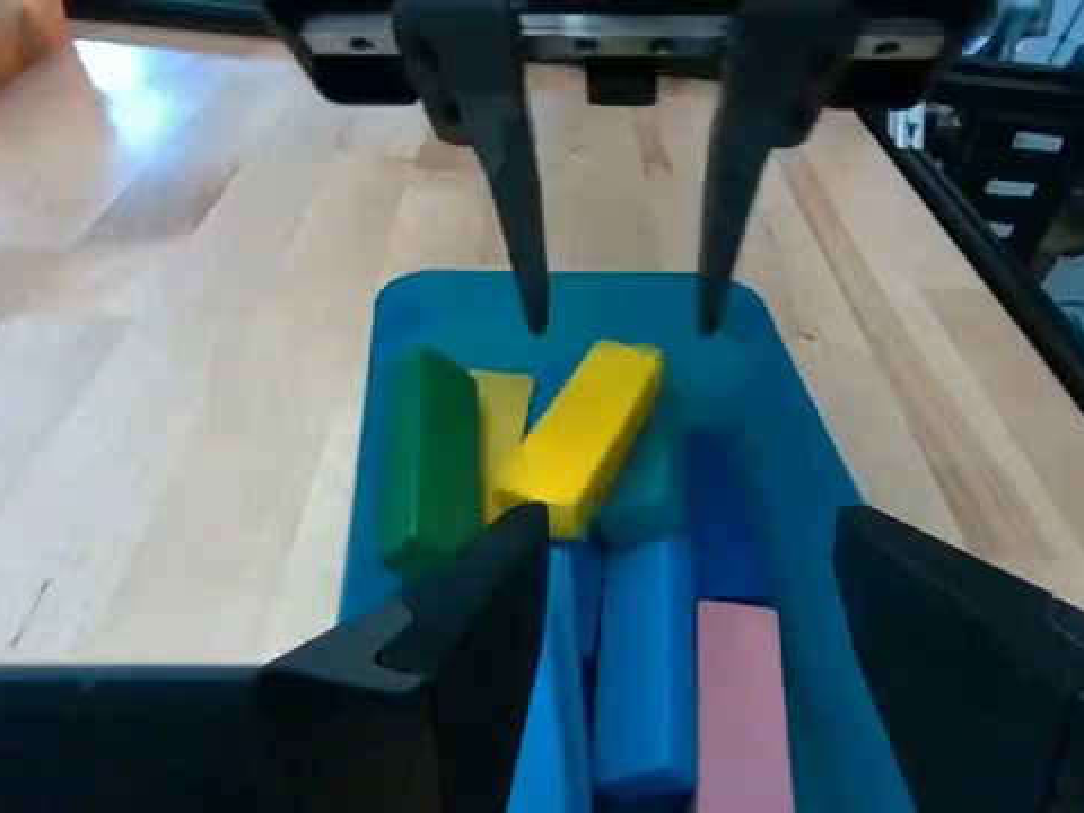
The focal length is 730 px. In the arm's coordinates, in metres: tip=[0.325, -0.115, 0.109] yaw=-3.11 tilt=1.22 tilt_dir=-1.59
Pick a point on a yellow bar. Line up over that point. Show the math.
Yellow bar: pixel (583, 430)
Spot straight below the gripper: (603, 799)
Gap right in the image ≈ -0.010 m
Gap up in the image ≈ 0.093 m
Image right, in the arm's axes = (cos(yaw), sin(yaw)) = (cos(-3.11), sin(-3.11)) = (-1.000, -0.032)
Image up, in the arm's axes = (-sin(yaw), cos(yaw)) = (0.032, -1.000)
Move = gap right × image right + gap up × image up = -0.010 × (-1.000, -0.032) + 0.093 × (0.032, -1.000) = (0.013, -0.093) m
New position = tip + move = (0.325, -0.115) + (0.013, -0.093) = (0.338, -0.208) m
Distance to move = √(0.013² + (-0.093)²) = 0.094 m
Lined up already (within 0.02 m)? 0.094 ≥ 0.02, so no
